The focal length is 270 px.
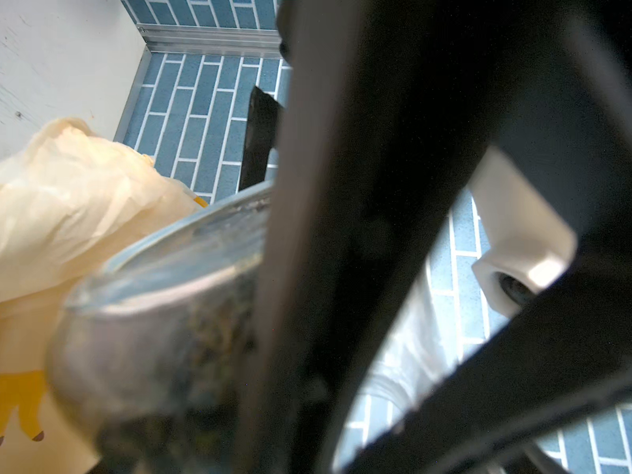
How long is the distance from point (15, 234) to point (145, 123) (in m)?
0.596

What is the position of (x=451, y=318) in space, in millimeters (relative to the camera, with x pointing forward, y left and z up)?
(408, -208, -117)

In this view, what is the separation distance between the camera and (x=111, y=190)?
0.091 m

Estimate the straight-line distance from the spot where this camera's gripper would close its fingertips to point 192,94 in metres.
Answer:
0.627

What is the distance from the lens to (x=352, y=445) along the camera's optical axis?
1.125 ft

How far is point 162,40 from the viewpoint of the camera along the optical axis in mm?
525

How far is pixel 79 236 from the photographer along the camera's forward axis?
84 mm

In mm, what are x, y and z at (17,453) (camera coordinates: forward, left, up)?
(192, 224, -151)

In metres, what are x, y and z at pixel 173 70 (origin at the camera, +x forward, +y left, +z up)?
(0.564, 0.297, 0.324)

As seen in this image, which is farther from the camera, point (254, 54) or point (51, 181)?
point (254, 54)

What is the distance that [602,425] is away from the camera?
378 mm

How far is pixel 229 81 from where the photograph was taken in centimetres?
55.8

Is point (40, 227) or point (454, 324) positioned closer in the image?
point (40, 227)

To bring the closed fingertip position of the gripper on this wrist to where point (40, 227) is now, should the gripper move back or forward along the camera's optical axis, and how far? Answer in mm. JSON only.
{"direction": "back", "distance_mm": 22}

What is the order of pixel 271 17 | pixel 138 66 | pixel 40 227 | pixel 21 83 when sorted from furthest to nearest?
pixel 138 66
pixel 271 17
pixel 21 83
pixel 40 227

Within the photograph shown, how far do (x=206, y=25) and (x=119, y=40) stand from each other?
0.152m

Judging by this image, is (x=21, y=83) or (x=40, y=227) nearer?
(x=40, y=227)

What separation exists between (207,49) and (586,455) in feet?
2.885

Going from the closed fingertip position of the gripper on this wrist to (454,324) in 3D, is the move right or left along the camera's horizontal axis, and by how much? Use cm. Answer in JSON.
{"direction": "right", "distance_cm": 21.2}

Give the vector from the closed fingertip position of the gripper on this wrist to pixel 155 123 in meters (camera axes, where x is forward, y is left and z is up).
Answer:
(0.458, 0.330, 0.270)

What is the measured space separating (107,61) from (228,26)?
0.700ft

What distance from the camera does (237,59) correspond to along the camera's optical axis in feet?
1.823

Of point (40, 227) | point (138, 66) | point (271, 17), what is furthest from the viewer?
point (138, 66)

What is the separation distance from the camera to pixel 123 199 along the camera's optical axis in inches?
3.76

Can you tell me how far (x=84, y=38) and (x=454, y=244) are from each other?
0.645 meters

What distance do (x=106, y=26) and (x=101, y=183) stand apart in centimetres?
54.7

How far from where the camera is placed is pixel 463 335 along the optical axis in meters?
0.402
